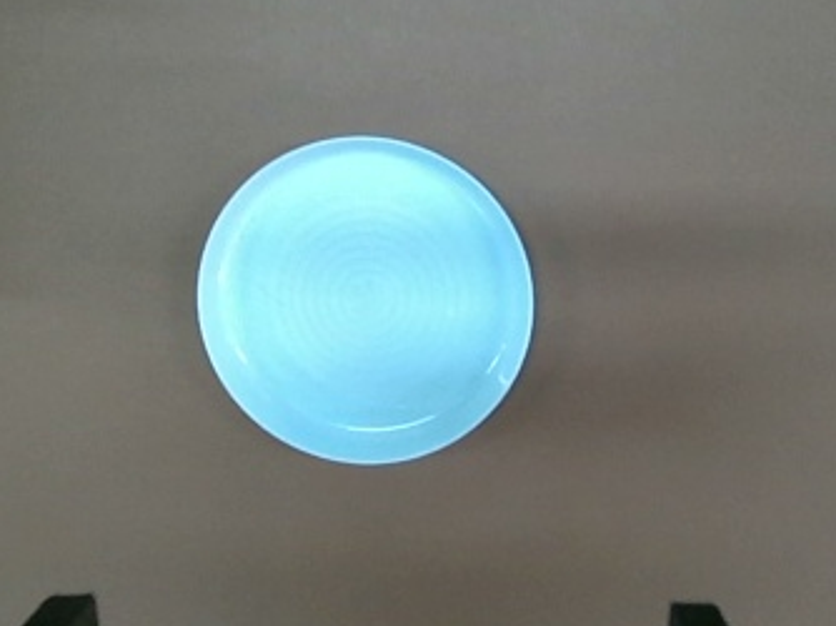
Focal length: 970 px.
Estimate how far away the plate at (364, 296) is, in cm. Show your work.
True size ≈ 18.5 cm
Edges: (198, 300), (531, 300)
Apparent size = 531 − 198 = 333 px
Depth = focal length × true size ÷ apparent size = 970 × 18.5 ÷ 333 = 53.9 cm
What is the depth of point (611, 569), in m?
0.581
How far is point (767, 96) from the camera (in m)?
0.522
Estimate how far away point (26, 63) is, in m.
0.530
